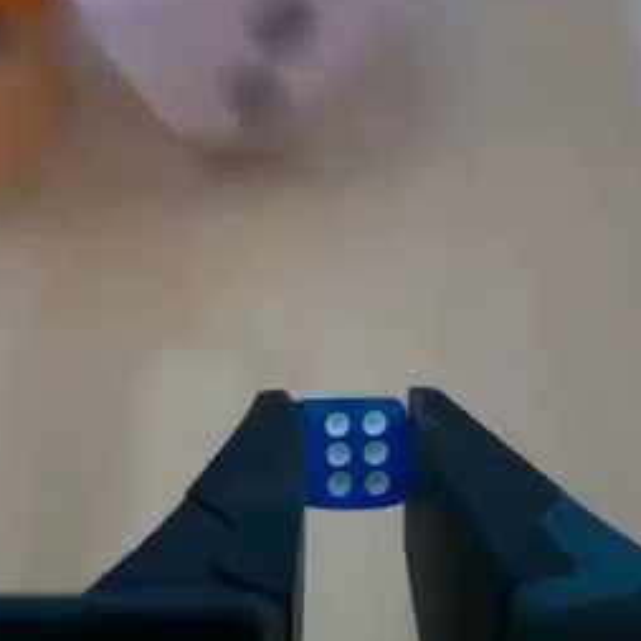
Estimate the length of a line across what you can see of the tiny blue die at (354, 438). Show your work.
True span ~ 1.3 cm
Edges: (354, 399), (354, 507)
Apparent span = 507 - 399 = 108 px
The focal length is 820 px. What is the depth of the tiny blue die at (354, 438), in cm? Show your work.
Depth = focal length * true span / apparent span = 820 * 1.3 / 108 = 9.9 cm
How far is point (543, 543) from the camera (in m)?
0.07
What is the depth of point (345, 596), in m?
0.19
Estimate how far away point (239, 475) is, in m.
0.08
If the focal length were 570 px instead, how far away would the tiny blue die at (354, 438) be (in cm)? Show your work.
Depth = focal length * true span / apparent span = 570 * 1.3 / 108 = 6.9 cm
